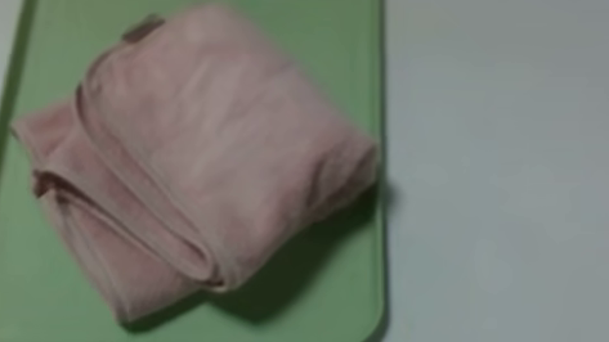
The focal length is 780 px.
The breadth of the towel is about 180 millimetres.
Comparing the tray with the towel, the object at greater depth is the tray.
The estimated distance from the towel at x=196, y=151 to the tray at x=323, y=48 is 151 millimetres.
